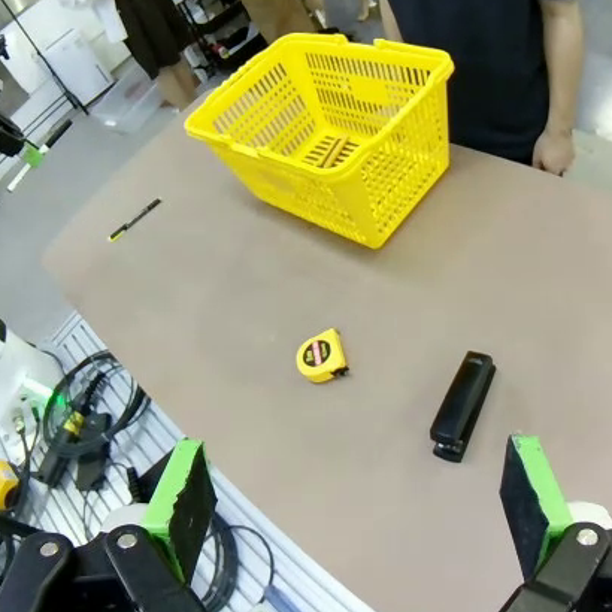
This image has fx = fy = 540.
The depth of the black stapler at x=457, y=417 is 54cm.
The actual distance between the yellow lattice plastic basket at x=330, y=126 and the black stapler at x=457, y=417 is close to 60cm.
Lengthwise, the black stapler at x=457, y=417 comes in at around 12cm.
The breadth of the black stapler at x=457, y=417 is about 4cm.
The width across the tape measure at x=321, y=357 works out to 6cm.
